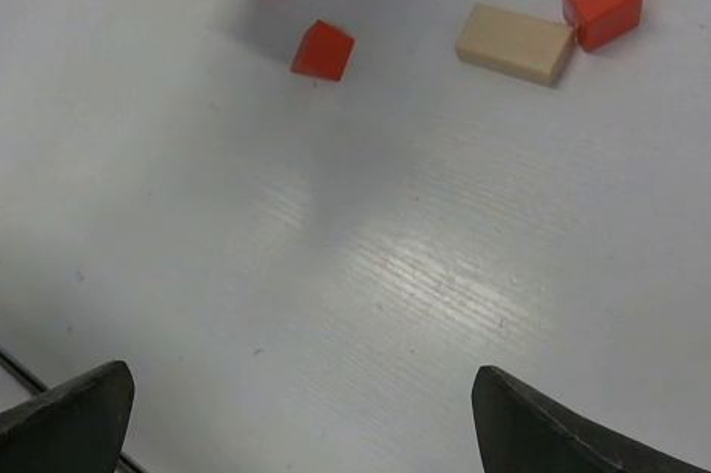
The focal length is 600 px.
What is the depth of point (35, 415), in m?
0.10
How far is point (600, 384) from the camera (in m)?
0.29
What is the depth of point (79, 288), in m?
0.44
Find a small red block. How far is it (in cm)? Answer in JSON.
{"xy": [328, 46], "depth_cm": 38.0}
